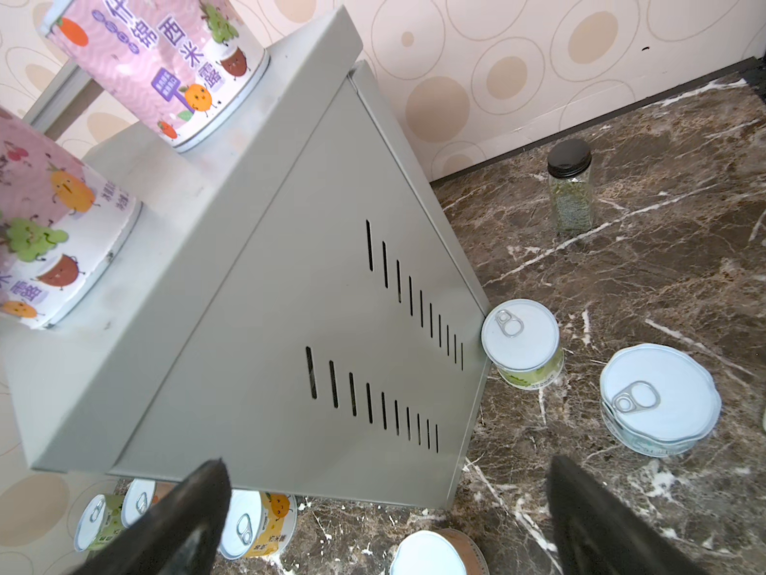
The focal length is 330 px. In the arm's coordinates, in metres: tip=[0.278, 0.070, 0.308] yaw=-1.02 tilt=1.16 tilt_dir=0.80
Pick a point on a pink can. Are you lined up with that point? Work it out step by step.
Pink can: pixel (17, 212)
Going straight down, the gripper lands at: (541, 520)
Offset right in the image ≈ -0.110 m
Offset up in the image ≈ 0.081 m
Image right, in the arm's axes = (cos(yaw), sin(yaw)) = (cos(-1.02), sin(-1.02)) = (0.523, -0.852)
Image up, in the arm's axes = (-sin(yaw), cos(yaw)) = (0.852, 0.523)
Move = offset right * image right + offset up * image up = -0.110 * (0.523, -0.852) + 0.081 * (0.852, 0.523) = (0.011, 0.136) m
Goal = tip + move = (0.278, 0.070) + (0.011, 0.136) = (0.289, 0.206) m
Length of the move = sqrt(0.011^2 + 0.136^2) = 0.136 m
Lined up (within 0.02 m)? 0.136 >= 0.02, so no
